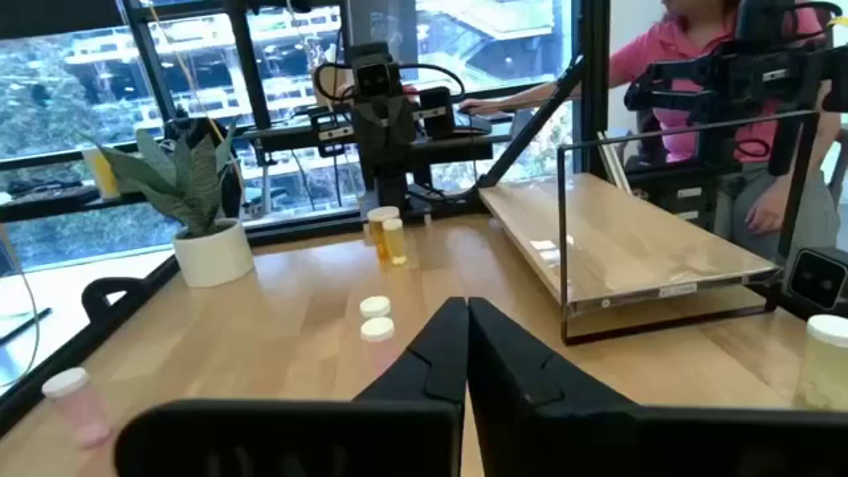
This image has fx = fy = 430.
[request] If I poke the potted plant on its right side, will it slide toward the centre of the photo?
[reply] no
[request] If you counted objects on each side of the photo's vertical midline, which side's count, right or left, would include the potted plant?
[reply] left
[request] If the pink bottle at column 69, row 390 were perfectly sharp in this shot, would any blur on the potted plant come from it being behind the focus or in front of the focus?
[reply] behind the focus
[request] Trimming the image from the top edge downward, which of the potted plant or the pink bottle at column 69, row 390 stays visible longer?
[reply] the pink bottle
